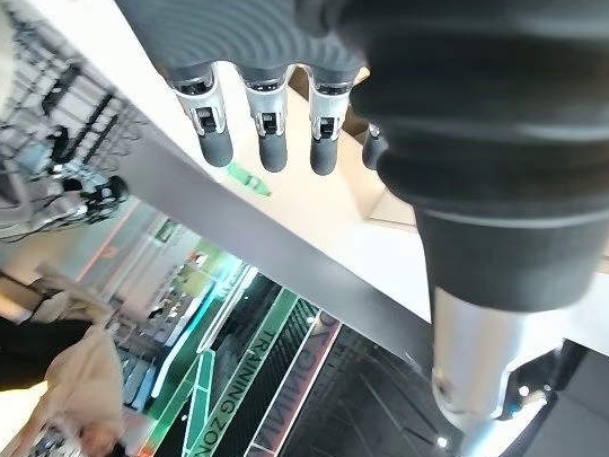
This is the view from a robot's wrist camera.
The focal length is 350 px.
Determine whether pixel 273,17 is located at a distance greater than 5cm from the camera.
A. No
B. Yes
B
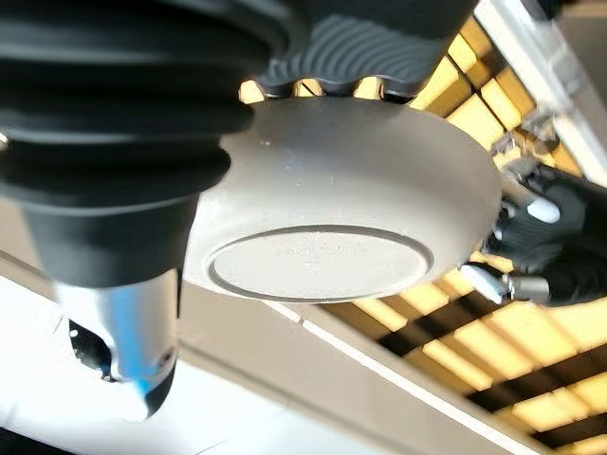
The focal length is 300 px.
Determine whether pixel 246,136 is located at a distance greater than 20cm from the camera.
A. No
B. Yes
A
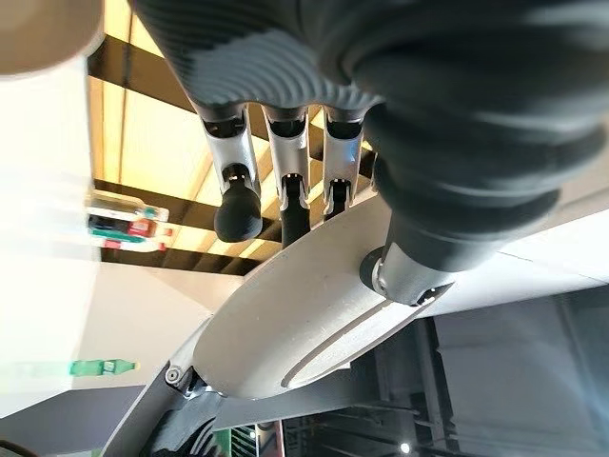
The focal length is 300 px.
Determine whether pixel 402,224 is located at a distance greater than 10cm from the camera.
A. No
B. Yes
A
